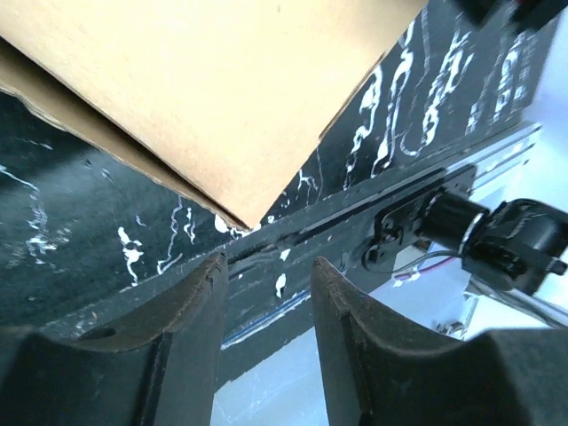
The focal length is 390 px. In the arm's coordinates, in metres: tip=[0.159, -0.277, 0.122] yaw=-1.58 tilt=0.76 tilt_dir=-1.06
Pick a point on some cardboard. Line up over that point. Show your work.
Cardboard: pixel (224, 79)
Going straight down, the gripper lands at: (149, 175)
Gap right in the picture ≈ 0.013 m
Gap up in the picture ≈ 0.061 m
Picture right, in the arm's axes = (cos(yaw), sin(yaw)) = (cos(-1.58), sin(-1.58)) = (-0.009, -1.000)
Picture up, in the arm's axes = (-sin(yaw), cos(yaw)) = (1.000, -0.009)
Move = gap right × picture right + gap up × picture up = 0.013 × (-0.009, -1.000) + 0.061 × (1.000, -0.009) = (0.061, -0.014) m
New position = tip + move = (0.159, -0.277) + (0.061, -0.014) = (0.220, -0.291) m
Distance to move = √(0.061² + (-0.014)²) = 0.063 m
Lined up before the move (within 0.02 m)? 0.063 ≥ 0.02, so no
